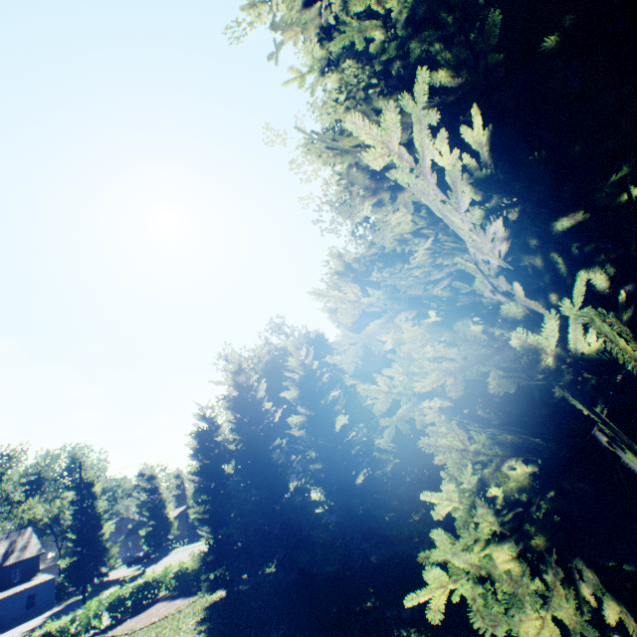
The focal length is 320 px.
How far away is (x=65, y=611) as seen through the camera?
35.8 m

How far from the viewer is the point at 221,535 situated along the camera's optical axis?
68.7 feet

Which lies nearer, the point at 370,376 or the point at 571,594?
the point at 571,594

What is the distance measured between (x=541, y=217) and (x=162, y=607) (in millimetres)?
31910

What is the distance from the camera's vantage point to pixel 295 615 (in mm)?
13727

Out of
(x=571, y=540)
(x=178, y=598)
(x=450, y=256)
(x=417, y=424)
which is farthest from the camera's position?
(x=178, y=598)

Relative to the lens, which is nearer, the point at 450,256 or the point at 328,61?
the point at 450,256

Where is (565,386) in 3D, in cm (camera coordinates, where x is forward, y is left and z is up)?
(274, -213, -59)

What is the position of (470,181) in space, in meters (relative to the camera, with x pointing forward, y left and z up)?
(3.90, -1.86, 1.68)

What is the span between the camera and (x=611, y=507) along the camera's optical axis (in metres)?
3.78

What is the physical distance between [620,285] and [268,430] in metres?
19.5

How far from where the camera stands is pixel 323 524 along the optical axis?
1600cm

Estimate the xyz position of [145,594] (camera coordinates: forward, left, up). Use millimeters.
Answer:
(25234, 13682, -21883)

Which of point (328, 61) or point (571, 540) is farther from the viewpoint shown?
point (328, 61)

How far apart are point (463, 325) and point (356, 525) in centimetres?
1618

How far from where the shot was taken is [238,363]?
22391 millimetres

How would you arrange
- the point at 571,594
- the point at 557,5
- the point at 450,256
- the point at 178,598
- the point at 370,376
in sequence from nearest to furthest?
the point at 571,594 < the point at 557,5 < the point at 450,256 < the point at 370,376 < the point at 178,598

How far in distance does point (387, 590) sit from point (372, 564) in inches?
138

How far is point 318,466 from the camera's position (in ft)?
58.7

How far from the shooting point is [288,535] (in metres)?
17.8

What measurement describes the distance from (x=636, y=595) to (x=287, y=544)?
18.7m

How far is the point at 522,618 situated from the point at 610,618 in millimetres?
1129

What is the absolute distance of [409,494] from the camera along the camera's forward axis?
1391cm
